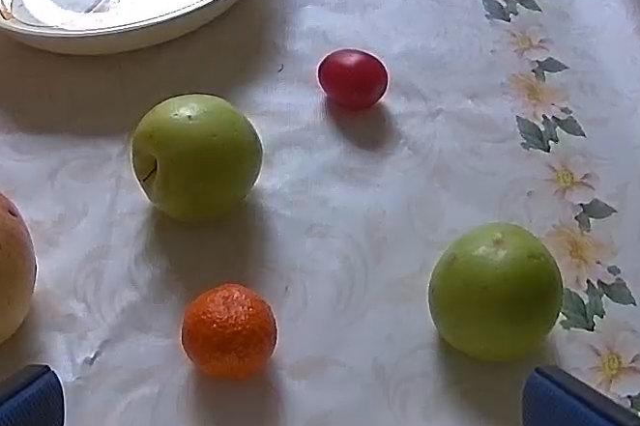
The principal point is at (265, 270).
What is the camera-relative position of the tangerine, in inches, with the axes x right, y down, z forward?
Answer: (-0.8, 1.8, 10.2)
